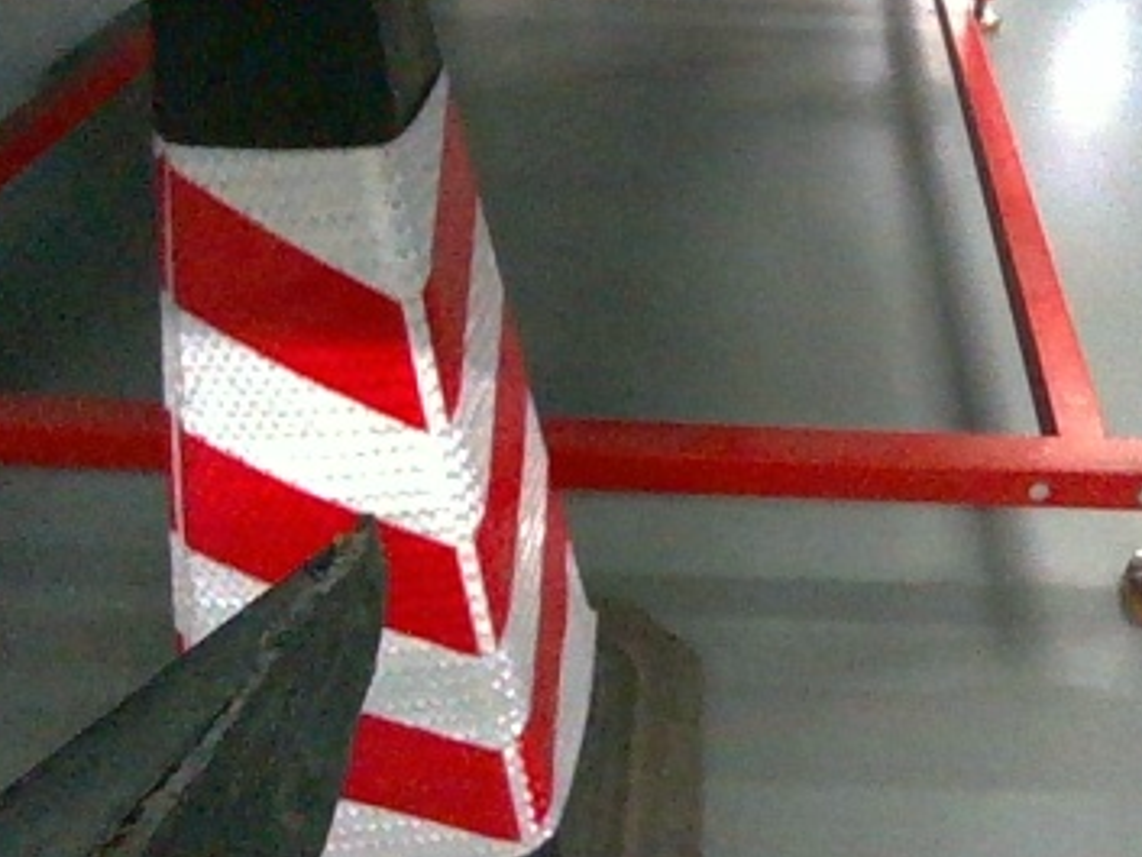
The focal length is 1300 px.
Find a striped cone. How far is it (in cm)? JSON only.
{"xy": [344, 344], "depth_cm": 56.8}
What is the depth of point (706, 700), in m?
0.923
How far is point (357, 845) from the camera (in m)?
0.687
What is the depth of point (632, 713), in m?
0.875
